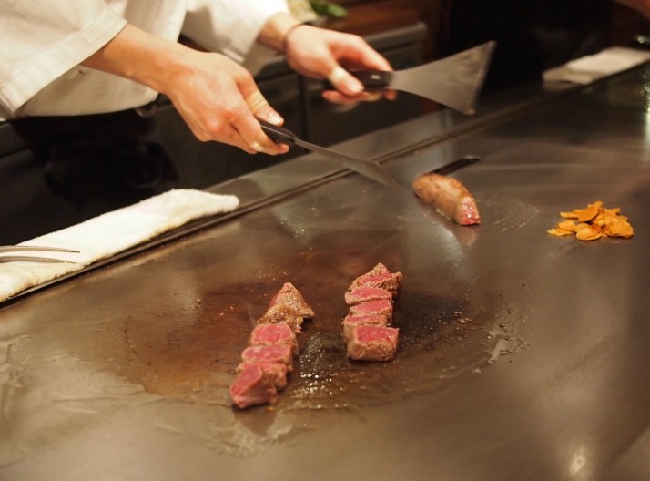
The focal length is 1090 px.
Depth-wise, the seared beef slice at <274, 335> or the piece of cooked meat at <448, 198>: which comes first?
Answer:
the seared beef slice
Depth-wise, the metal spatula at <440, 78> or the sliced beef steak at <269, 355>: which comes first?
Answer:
the sliced beef steak
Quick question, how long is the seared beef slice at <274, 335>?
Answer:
0.05 m
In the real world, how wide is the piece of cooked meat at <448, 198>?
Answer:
0.05 m
